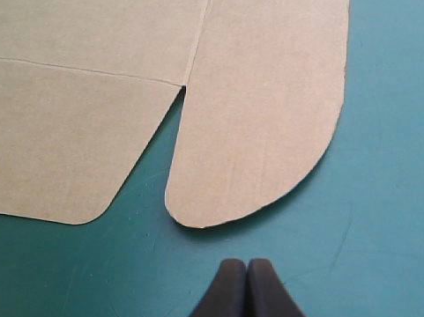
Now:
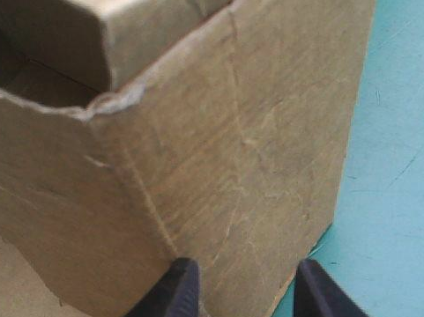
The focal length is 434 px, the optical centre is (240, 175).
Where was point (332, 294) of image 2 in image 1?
on the gripper
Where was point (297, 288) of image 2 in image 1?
on the gripper
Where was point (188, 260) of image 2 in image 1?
on the gripper
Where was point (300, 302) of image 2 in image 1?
on the gripper
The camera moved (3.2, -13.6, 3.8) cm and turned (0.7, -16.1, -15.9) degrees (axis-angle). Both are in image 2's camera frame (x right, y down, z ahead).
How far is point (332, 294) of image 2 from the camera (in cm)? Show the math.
Match in image 1: it moves with the camera, so can't triangulate
Depth: about 9.8 cm
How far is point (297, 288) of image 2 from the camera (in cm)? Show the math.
Match in image 1: it moves with the camera, so can't triangulate
Depth: about 11.2 cm
